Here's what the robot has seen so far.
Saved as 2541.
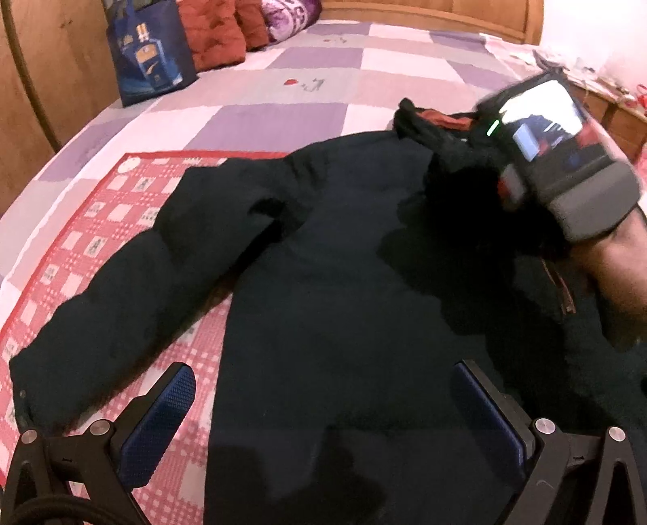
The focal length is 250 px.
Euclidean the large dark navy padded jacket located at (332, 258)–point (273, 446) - 0.182 metres.
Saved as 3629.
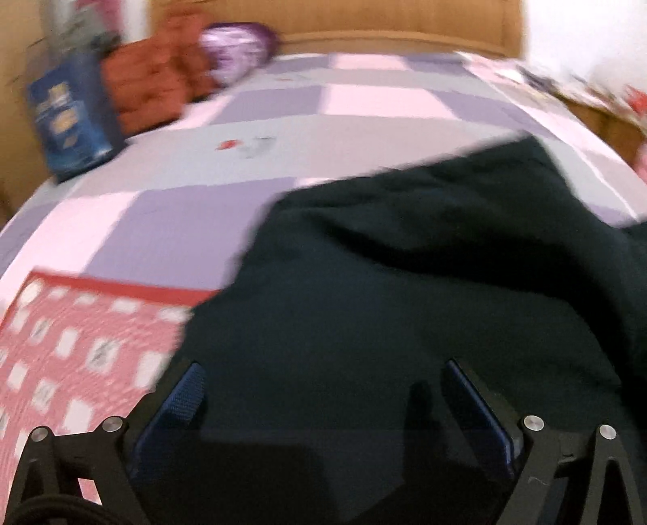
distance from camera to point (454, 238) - 0.170 metres.
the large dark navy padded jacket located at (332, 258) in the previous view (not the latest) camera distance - 0.261 metres.
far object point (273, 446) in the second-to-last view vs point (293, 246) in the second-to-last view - Point (293, 246) in the second-to-last view.
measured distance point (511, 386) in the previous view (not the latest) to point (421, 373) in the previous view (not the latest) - 0.097 metres.
